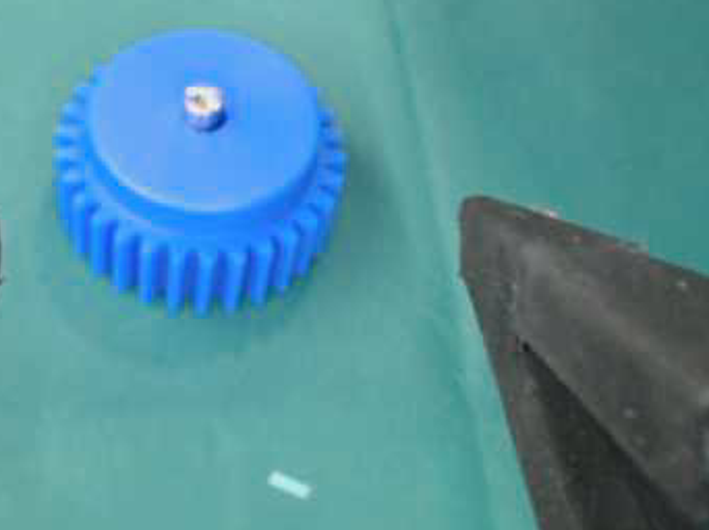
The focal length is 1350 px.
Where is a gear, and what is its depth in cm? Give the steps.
Pixel: (197, 148)
Edges: (57, 171), (345, 171)
Apparent span = 345 - 57 = 288 px
True span ≈ 9.1 cm
Depth = focal length × true span / apparent span = 1350 × 9.1 / 288 = 42.7 cm
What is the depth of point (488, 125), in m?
0.478
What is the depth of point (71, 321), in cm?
41.3
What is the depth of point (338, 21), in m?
0.503
